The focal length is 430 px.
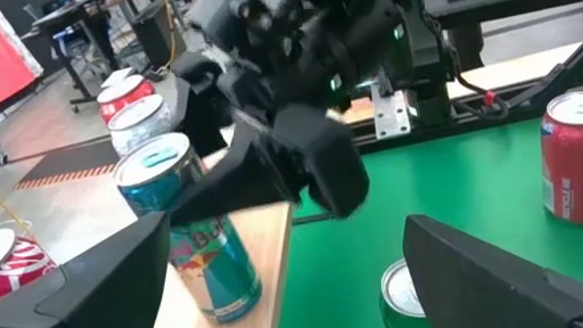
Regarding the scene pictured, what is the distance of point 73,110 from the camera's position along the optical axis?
13.531ft

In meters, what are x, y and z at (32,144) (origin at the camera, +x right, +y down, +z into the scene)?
(-2.426, -0.186, 3.789)

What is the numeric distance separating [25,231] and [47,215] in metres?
0.154

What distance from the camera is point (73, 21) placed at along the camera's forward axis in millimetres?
3573

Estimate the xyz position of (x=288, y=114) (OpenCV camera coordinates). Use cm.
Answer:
(-0.2, -2.6, 22.7)

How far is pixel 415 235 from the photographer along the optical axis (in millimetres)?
104

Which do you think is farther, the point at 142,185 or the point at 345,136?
the point at 142,185

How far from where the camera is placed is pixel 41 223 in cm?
255.5

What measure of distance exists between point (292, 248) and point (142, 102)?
28.0 cm

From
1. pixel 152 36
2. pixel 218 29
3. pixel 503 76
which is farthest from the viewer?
pixel 152 36

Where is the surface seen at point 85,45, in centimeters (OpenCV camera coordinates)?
(-206.8, -118.9, 410.4)

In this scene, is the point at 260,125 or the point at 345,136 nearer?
the point at 345,136

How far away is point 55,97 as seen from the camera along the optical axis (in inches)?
186.40

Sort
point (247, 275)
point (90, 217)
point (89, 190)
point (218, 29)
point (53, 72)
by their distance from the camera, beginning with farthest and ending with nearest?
point (53, 72) → point (89, 190) → point (90, 217) → point (247, 275) → point (218, 29)

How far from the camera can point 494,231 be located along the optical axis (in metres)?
0.487

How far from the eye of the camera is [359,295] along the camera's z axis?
1.552 feet

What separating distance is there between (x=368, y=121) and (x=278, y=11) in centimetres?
49.6

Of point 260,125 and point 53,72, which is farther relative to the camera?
point 53,72

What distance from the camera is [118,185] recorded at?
246 mm

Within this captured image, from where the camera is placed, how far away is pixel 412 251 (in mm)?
106

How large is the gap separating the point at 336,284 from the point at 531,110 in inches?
14.20

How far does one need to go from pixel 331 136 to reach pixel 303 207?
0.417 m

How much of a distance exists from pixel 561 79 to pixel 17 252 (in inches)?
24.84
